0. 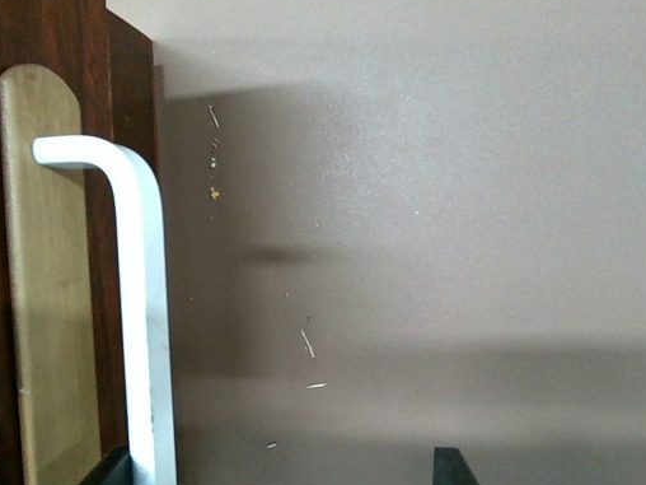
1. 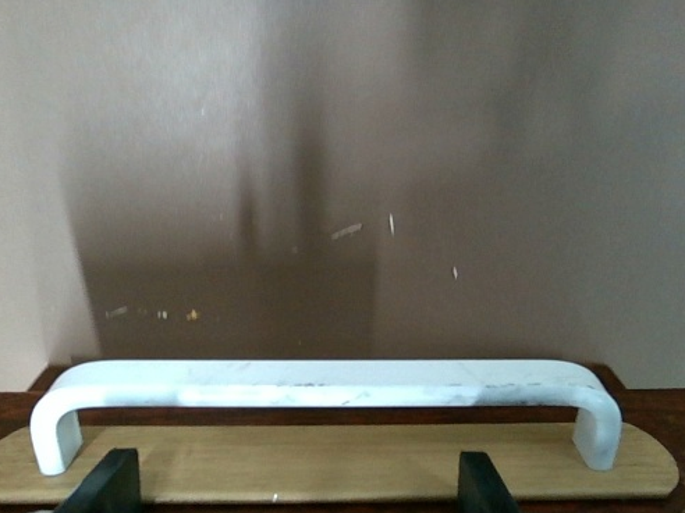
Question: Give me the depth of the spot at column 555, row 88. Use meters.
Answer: 0.264 m

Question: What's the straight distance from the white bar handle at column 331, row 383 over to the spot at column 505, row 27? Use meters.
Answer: 0.184 m

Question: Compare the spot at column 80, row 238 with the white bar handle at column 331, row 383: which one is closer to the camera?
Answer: the white bar handle at column 331, row 383

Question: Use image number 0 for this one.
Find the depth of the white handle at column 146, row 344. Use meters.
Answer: 0.131 m

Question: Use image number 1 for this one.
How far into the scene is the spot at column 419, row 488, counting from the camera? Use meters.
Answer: 0.196 m

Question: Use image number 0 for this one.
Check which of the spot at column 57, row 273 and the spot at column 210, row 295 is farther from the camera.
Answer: the spot at column 210, row 295

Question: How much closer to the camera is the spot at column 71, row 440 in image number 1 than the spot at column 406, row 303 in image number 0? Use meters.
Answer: 0.066 m

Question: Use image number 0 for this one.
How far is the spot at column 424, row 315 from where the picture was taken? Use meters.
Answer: 0.264 m

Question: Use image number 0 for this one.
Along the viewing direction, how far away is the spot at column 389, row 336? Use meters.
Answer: 0.268 m

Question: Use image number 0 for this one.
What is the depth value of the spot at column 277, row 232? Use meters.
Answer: 0.282 m

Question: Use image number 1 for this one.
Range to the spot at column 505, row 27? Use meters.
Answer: 0.252 m

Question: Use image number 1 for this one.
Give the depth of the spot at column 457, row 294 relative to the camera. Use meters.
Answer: 0.311 m

